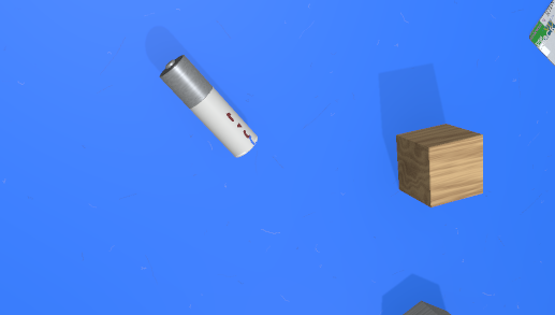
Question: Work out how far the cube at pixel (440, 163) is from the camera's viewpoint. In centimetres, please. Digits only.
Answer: 25.3

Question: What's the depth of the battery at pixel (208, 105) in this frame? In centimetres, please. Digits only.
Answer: 22.8

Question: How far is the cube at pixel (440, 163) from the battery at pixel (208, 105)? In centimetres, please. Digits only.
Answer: 11.5

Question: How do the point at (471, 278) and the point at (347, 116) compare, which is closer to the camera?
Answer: point at (347, 116)

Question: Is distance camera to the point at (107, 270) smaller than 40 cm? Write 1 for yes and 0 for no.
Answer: 1

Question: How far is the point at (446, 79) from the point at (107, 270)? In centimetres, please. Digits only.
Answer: 19.8

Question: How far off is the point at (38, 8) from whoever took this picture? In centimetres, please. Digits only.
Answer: 21.3

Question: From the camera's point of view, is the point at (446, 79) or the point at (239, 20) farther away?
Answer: point at (446, 79)

